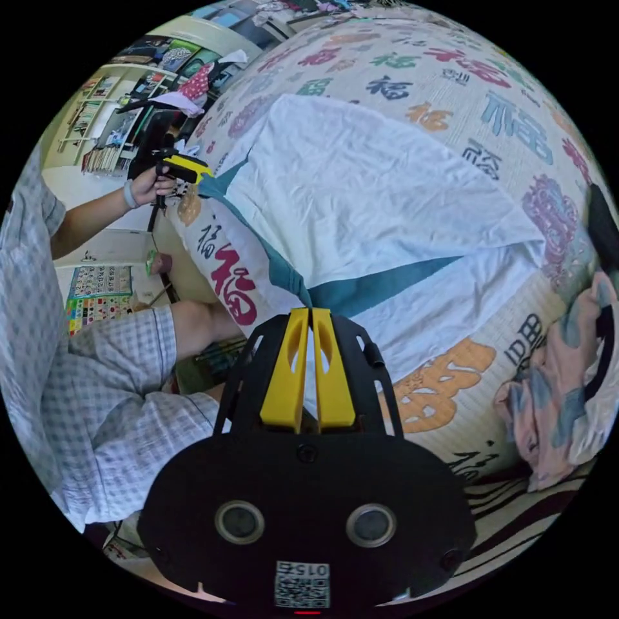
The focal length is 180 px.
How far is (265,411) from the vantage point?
2.40 inches

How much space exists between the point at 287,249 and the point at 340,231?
0.242 ft

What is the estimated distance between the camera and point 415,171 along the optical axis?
0.14m

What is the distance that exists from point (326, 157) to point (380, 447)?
0.28m

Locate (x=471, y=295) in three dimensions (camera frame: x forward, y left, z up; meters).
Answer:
(0.131, -0.152, 0.018)

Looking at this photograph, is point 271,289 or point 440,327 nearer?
point 440,327

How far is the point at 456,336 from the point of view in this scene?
0.469 feet

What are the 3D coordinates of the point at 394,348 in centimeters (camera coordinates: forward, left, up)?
(17.3, -8.6, -3.4)

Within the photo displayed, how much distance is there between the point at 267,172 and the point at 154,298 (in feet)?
5.09

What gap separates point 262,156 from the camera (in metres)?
0.23

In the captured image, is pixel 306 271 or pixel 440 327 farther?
pixel 306 271

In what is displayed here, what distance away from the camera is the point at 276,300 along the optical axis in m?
0.25

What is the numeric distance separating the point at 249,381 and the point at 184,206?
1.841 ft

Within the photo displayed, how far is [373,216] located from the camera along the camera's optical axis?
16.8 cm

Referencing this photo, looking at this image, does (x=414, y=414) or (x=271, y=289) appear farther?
(x=271, y=289)

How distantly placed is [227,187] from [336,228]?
0.25 meters

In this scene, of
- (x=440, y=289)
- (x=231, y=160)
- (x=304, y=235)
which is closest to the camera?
(x=440, y=289)

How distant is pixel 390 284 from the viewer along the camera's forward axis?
6.72 inches

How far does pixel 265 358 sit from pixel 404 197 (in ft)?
0.64

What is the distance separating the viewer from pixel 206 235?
12.78 inches

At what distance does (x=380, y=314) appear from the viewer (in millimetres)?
179

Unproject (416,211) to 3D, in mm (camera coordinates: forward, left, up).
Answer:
(146, -105, 103)

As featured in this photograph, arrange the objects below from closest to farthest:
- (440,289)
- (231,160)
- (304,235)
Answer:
(440,289), (304,235), (231,160)
